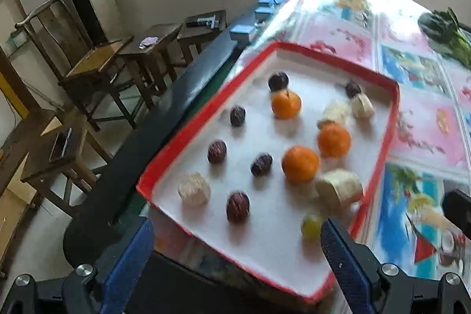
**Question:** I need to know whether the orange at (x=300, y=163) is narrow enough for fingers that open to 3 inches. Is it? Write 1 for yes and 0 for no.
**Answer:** 1

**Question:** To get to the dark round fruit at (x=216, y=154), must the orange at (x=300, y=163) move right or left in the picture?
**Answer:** Left.

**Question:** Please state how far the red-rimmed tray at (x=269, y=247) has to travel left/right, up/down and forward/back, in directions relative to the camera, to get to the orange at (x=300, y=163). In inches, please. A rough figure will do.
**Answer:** 1 inch right / 3 inches up / 1 inch forward.

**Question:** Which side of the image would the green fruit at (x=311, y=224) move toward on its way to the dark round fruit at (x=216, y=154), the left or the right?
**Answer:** Left.

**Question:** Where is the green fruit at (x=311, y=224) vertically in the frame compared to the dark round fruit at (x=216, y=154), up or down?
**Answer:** Down.

